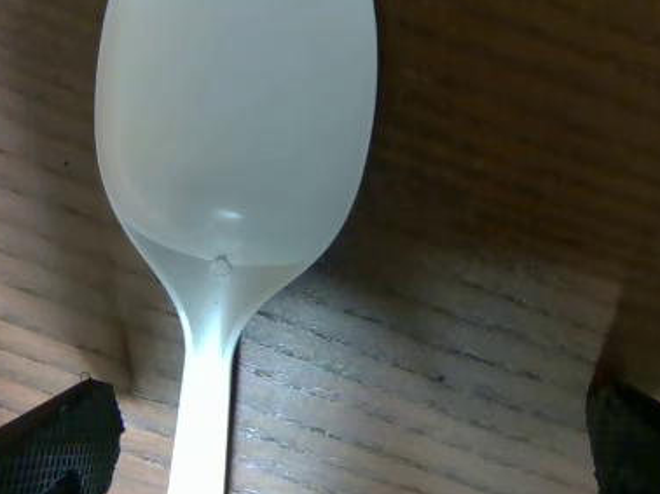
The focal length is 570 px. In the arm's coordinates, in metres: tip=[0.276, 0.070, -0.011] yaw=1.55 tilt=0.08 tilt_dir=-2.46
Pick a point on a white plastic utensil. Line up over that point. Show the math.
White plastic utensil: pixel (236, 77)
Going straight down, the gripper lands at: (343, 402)
Offset right in the image: about -0.014 m
Offset up in the image: about 0.055 m
Image right, in the arm's axes = (cos(yaw), sin(yaw)) = (cos(1.55), sin(1.55)) = (0.021, 1.000)
Image up, in the arm's axes = (-sin(yaw), cos(yaw)) = (-1.000, 0.021)
Move = offset right * image right + offset up * image up = -0.014 * (0.021, 1.000) + 0.055 * (-1.000, 0.021) = (-0.055, -0.013) m
New position = tip + move = (0.276, 0.070) + (-0.055, -0.013) = (0.221, 0.057) m
Length of the move = sqrt((-0.055)^2 + (-0.013)^2) = 0.057 m
Lined up already (within 0.02 m)? 0.057 >= 0.02, so no
